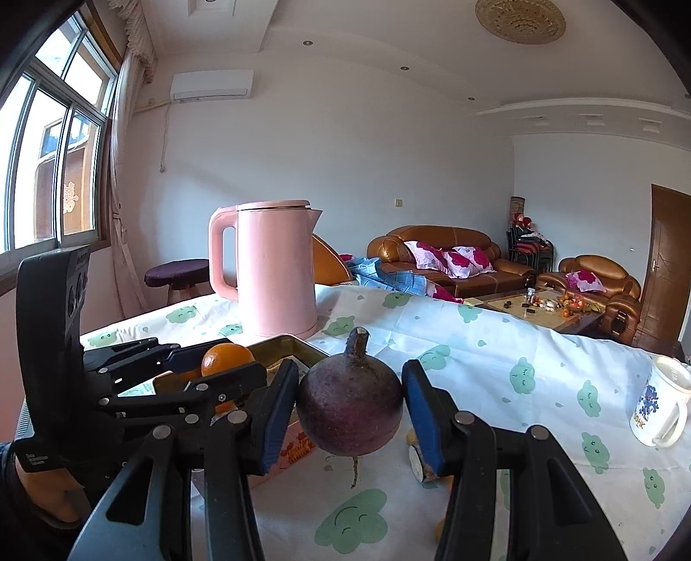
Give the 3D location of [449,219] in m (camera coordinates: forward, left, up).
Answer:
(3.278, -1.347, 1.041)

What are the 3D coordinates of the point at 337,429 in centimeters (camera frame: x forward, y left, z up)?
(9.3, 0.4, -5.1)

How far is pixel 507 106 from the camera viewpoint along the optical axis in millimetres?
2580

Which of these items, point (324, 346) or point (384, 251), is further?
point (384, 251)

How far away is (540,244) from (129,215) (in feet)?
16.748

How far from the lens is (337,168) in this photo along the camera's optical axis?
8.202 feet

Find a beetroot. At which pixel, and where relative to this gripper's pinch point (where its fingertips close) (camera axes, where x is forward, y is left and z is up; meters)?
(350, 408), offset (-0.035, 0.001, -0.006)

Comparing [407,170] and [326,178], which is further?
[407,170]

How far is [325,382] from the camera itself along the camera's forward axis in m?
0.103

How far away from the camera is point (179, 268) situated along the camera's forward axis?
1777 millimetres

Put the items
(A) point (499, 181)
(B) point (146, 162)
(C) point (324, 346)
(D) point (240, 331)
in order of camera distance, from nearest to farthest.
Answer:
(C) point (324, 346) → (D) point (240, 331) → (B) point (146, 162) → (A) point (499, 181)

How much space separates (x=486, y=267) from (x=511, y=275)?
0.374 m

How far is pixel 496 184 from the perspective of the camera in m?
3.529

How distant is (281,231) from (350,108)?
277.0 centimetres

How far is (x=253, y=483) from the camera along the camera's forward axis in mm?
171

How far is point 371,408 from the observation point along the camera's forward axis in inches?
3.73

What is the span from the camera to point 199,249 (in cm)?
215.9

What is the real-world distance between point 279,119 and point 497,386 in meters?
2.724
